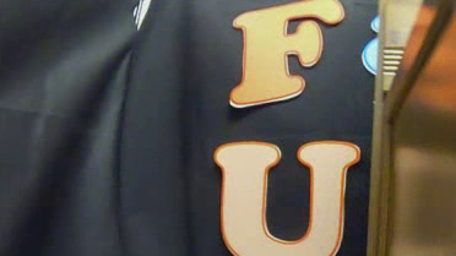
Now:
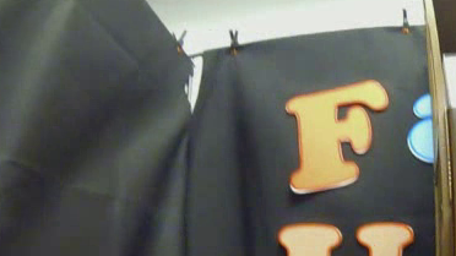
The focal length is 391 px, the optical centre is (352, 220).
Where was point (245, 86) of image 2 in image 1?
[196, 6]
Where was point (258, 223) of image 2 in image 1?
[196, 144]
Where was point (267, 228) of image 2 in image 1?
[205, 148]
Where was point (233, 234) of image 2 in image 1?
[170, 155]
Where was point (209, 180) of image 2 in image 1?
[145, 99]
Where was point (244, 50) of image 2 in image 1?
out of view
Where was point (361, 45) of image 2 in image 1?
out of view
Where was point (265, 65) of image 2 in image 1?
out of view
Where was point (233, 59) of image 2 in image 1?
out of view
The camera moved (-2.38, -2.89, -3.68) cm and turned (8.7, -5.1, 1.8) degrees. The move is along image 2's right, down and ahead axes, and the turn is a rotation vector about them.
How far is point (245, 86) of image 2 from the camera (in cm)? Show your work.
Match in image 1: (196, 6)
Lens distortion: too large to triangulate
Estimated depth ≈ 45.0 cm
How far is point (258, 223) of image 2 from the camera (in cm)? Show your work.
Match in image 1: (196, 144)
Lens distortion: too large to triangulate
Estimated depth ≈ 42.1 cm
